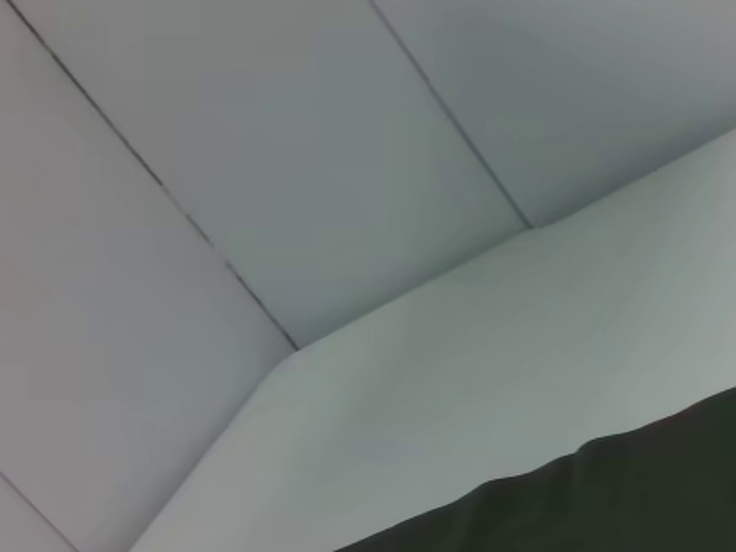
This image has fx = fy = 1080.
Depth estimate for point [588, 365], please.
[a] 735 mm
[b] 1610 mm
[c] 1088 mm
a
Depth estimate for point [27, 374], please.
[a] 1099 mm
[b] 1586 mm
a
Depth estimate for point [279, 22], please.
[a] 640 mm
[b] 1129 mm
b
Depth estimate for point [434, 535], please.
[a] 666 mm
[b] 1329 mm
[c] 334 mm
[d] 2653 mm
a
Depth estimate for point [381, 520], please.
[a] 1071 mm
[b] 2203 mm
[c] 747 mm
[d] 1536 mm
c
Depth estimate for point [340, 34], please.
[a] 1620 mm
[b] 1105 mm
b
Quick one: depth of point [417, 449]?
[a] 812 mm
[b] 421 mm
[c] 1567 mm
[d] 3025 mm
a
